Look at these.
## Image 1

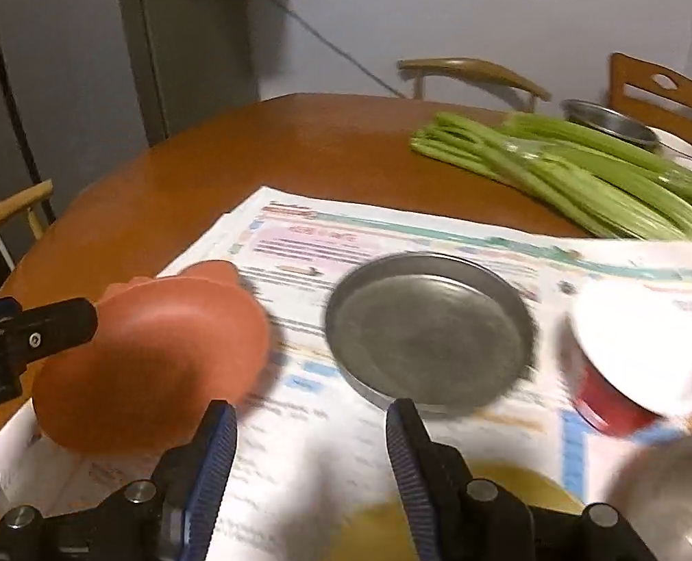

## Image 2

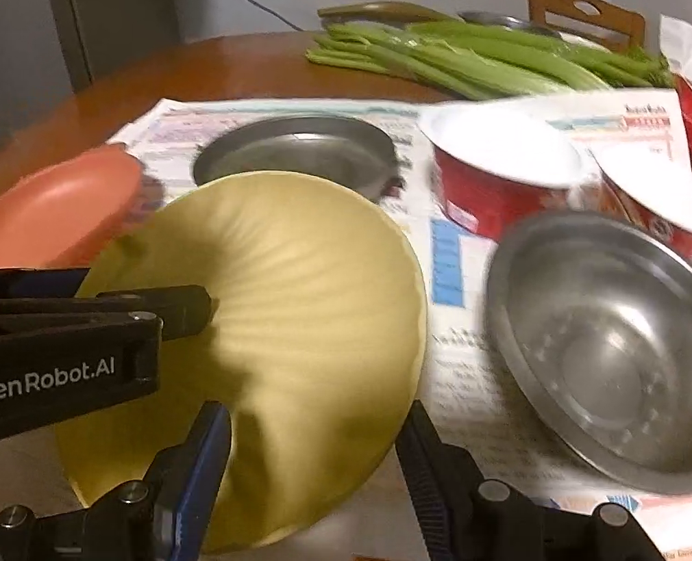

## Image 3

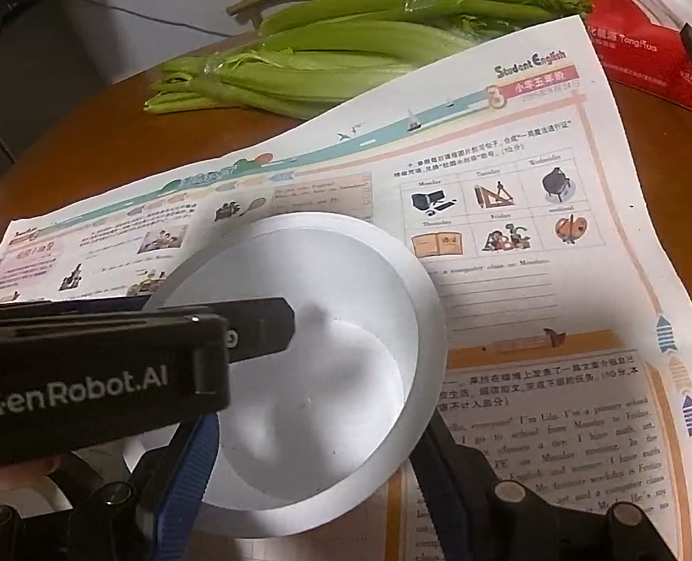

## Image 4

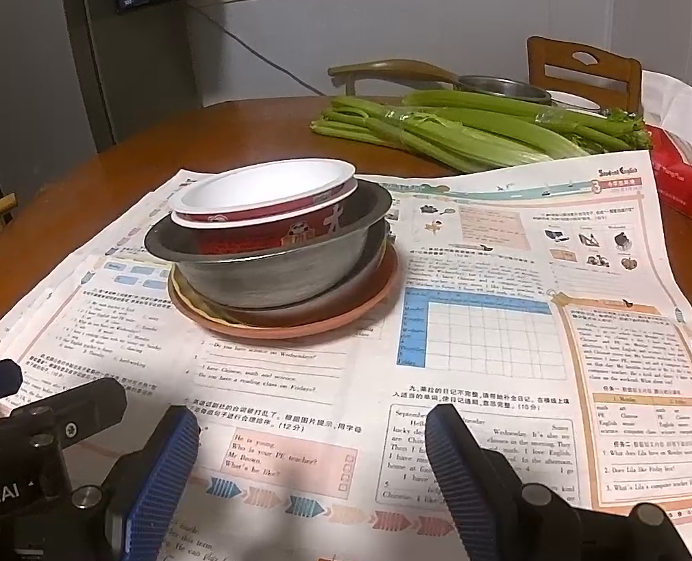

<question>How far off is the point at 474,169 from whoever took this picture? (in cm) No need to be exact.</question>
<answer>44 centimeters.</answer>
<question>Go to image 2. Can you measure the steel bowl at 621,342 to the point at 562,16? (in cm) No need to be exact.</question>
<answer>130 centimeters.</answer>
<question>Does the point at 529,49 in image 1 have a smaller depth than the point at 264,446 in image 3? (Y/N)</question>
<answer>N.</answer>
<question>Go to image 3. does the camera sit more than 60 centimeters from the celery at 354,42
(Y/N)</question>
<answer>N.</answer>
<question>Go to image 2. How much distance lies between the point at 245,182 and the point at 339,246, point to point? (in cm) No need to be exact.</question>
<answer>5 centimeters.</answer>
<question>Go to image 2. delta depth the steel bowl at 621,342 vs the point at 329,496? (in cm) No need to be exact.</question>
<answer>8 centimeters.</answer>
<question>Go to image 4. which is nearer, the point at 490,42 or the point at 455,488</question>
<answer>The point at 455,488.</answer>
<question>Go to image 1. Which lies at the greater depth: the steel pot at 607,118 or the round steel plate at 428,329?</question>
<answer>The steel pot.</answer>
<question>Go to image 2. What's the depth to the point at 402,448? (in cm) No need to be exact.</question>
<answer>10 centimeters.</answer>
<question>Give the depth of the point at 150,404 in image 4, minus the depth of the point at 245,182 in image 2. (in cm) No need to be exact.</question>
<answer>4 centimeters.</answer>
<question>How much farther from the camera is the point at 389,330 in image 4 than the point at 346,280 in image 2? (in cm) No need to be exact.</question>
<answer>11 centimeters.</answer>
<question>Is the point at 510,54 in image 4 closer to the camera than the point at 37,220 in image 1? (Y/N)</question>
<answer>N.</answer>
